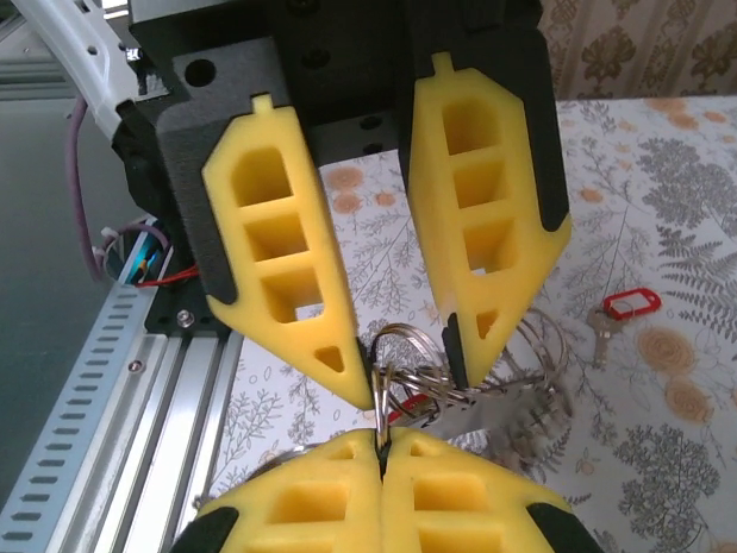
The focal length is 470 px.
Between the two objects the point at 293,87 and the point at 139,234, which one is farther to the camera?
the point at 139,234

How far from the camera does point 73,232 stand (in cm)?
46.6

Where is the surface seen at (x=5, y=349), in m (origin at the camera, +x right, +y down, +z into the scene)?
(-0.295, 0.059, 0.377)

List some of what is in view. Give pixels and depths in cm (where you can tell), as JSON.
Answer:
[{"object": "red tag", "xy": [624, 305], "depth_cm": 36.2}, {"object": "exposed purple cable", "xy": [77, 187]}]

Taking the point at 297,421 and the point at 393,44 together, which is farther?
the point at 297,421

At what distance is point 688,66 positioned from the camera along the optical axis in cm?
60.8

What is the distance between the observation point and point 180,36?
90 millimetres

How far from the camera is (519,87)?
0.290 feet

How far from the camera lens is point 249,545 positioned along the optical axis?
0.057 m

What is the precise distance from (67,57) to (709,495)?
1.592ft

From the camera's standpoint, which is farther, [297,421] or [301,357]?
[297,421]

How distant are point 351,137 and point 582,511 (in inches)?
10.37

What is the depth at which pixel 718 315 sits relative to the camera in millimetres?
354

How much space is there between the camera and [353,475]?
0.235ft

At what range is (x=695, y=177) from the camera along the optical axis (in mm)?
460

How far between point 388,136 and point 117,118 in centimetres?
24.9

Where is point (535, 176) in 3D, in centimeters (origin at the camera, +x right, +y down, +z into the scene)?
(3.3, -2.0, 9.1)

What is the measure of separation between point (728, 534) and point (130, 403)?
0.391 meters
